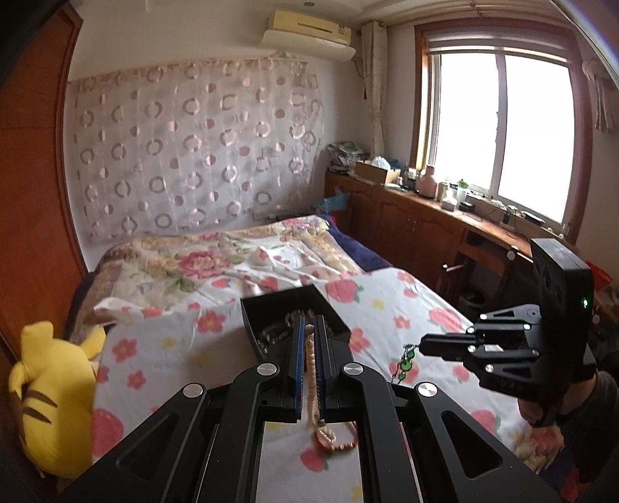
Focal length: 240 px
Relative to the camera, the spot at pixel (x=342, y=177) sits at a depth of 2.09 meters.
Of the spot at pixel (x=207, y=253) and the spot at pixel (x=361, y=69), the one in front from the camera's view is the spot at pixel (x=207, y=253).
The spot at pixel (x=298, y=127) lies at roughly 1.93 meters from the camera.
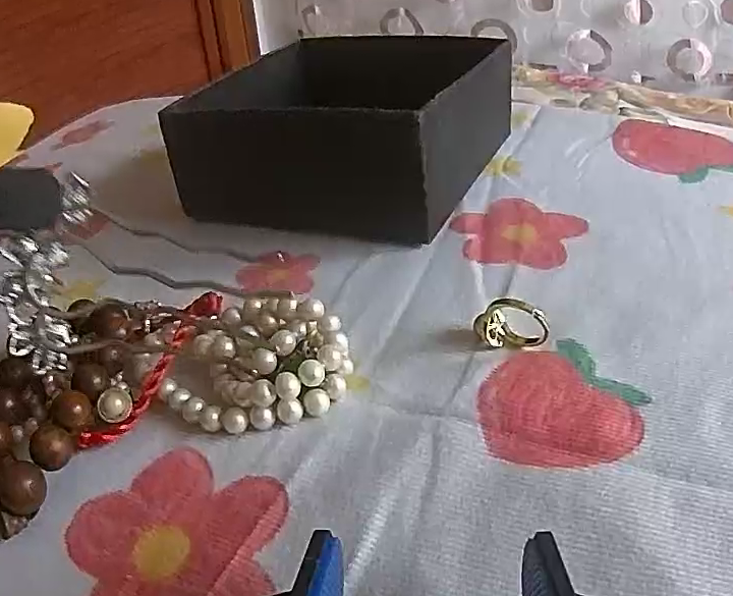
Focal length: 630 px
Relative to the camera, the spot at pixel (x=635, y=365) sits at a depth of 0.18 meters.
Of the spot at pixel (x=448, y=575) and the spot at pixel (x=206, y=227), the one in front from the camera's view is the spot at pixel (x=448, y=575).
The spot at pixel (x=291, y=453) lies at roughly 0.17 meters from the camera.
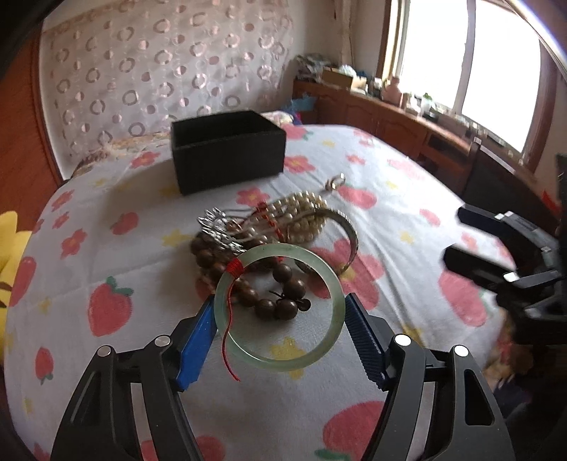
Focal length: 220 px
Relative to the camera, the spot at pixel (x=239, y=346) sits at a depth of 0.10 meters.
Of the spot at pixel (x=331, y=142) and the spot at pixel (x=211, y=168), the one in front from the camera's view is the spot at pixel (x=211, y=168).
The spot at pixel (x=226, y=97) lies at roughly 1.75 meters from the camera.
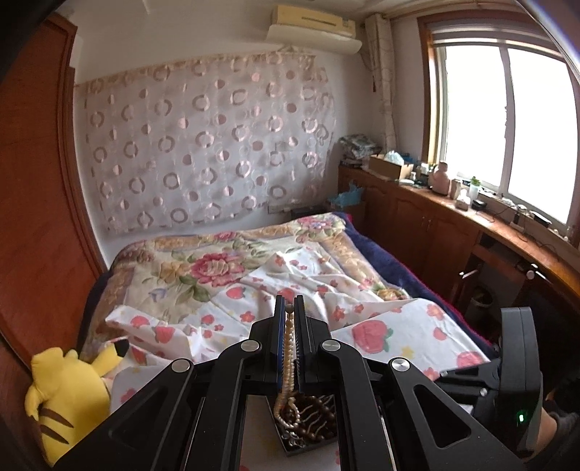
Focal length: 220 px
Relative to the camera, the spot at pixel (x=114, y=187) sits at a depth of 1.44 meters.
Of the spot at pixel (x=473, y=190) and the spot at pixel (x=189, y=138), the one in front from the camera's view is the spot at pixel (x=473, y=190).
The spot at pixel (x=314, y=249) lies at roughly 1.16 meters from the camera.
